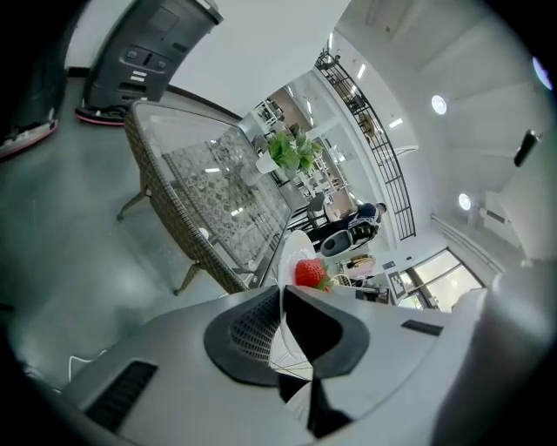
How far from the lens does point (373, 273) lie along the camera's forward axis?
391.7 cm

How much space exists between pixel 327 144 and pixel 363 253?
435.9 cm

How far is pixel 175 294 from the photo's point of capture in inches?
22.67

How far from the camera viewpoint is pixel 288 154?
57.0 centimetres

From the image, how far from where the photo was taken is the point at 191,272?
1.614ft

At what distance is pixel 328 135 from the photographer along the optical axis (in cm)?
409.9

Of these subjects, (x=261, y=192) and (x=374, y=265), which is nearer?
(x=261, y=192)

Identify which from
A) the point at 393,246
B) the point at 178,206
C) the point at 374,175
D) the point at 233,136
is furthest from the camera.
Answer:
the point at 393,246

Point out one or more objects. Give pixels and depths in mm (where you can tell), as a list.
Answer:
- plate [291,262]
- strawberry [311,273]: 150 mm

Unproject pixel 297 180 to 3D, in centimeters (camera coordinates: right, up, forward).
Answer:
(61.1, 151.2, 463.5)

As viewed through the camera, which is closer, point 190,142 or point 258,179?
point 190,142

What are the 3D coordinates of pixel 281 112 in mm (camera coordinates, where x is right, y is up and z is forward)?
(47, 4541, 4522)

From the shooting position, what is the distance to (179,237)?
0.246 m

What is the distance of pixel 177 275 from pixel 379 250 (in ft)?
19.895

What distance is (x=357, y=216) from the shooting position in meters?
1.670

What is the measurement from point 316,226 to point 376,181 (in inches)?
138.48

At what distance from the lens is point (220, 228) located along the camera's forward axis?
0.311 meters

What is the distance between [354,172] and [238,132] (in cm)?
475.9
